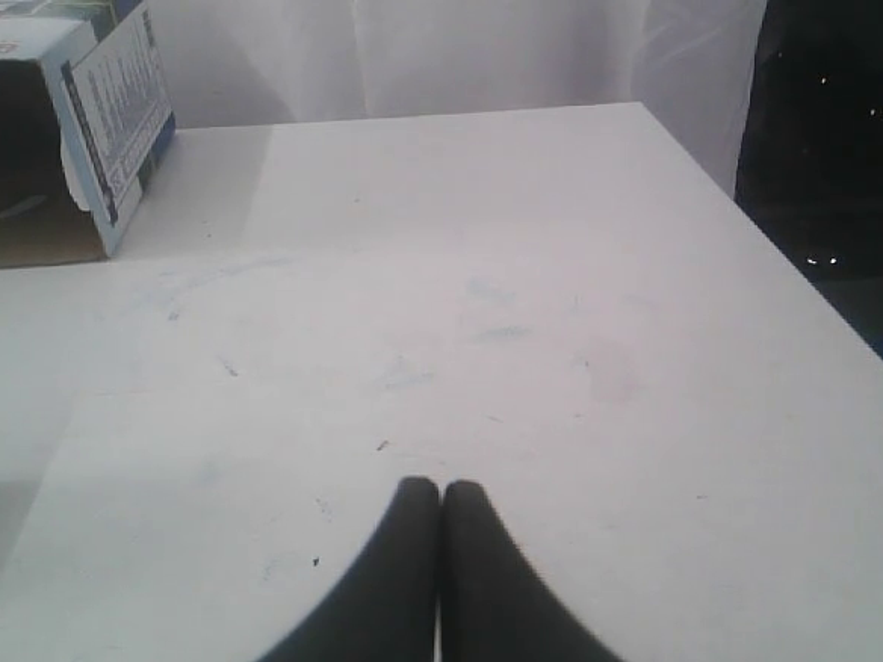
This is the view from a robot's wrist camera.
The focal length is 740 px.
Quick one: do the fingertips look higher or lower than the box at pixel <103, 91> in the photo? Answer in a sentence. The fingertips are lower in the photo.
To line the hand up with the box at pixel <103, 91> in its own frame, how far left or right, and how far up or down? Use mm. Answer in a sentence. Aligning the claw with the box at pixel <103, 91> in the gripper's frame takes 192 millimeters left and 51 millimeters up.
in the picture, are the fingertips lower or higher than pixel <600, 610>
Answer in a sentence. In the picture, the fingertips appear higher than pixel <600, 610>.
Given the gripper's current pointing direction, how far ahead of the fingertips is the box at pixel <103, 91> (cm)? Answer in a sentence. Moving straight along its axis, the tool tip reaches the level of the box at pixel <103, 91> after 36.0 centimeters.
